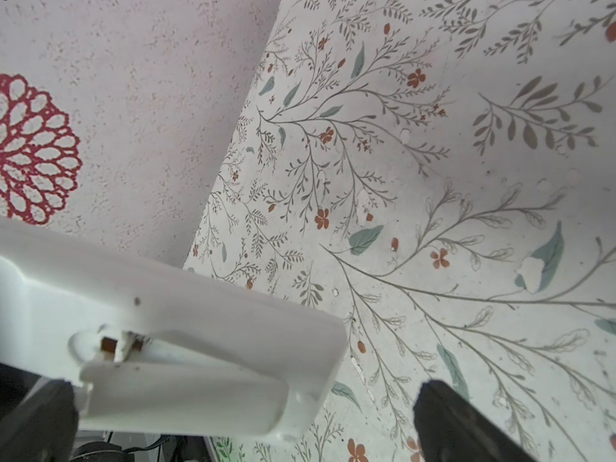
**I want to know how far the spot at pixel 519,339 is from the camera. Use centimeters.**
20.2 cm

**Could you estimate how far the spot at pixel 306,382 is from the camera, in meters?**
0.111 m

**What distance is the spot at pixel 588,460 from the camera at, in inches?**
7.0 in

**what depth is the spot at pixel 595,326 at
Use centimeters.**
18.3 cm

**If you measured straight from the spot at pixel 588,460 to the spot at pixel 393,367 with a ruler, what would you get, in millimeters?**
93 mm

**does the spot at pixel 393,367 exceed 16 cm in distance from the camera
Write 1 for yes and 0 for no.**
1

